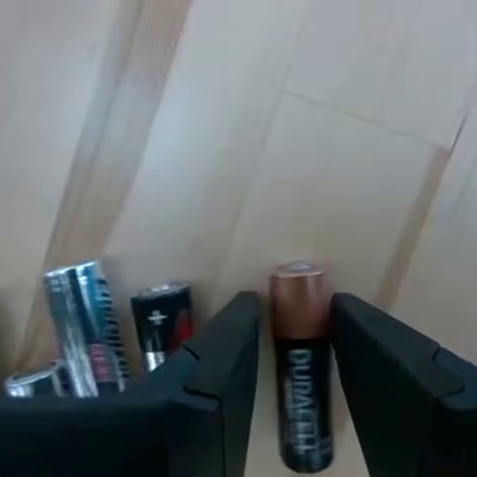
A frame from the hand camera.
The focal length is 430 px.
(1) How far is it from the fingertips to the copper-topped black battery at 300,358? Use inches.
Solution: The fingertips are 0.8 inches from the copper-topped black battery at 300,358.
